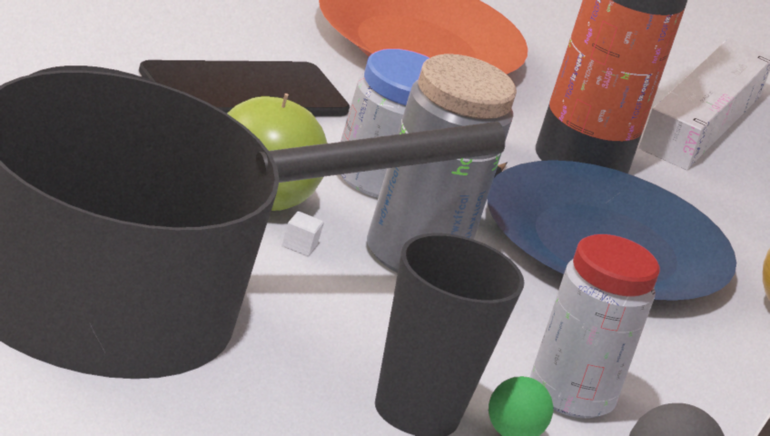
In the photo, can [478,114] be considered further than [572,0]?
No

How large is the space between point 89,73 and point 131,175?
84mm

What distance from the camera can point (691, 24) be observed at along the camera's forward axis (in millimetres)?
2708

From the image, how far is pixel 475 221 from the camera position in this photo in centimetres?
218.0

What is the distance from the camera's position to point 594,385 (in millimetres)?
2066

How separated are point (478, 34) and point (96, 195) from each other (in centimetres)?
52.3

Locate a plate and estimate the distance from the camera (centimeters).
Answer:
[429, 28], 255.0 centimeters

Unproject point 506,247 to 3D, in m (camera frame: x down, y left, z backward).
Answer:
(0.022, -0.089, -2.266)

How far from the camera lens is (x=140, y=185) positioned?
2.123 m

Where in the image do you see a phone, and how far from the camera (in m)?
(250, 83), 2.369 m

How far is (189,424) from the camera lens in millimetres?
1954

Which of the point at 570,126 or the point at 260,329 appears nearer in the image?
the point at 260,329

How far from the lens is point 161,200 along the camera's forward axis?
212.3 centimetres

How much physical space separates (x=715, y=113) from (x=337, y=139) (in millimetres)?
326

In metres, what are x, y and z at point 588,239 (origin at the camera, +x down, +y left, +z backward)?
(0.014, -0.136, -2.061)

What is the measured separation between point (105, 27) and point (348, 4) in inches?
8.90

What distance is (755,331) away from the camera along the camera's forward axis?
225.4 centimetres

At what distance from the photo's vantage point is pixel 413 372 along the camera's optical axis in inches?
78.23

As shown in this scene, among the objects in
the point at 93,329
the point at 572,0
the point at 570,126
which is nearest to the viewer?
the point at 93,329
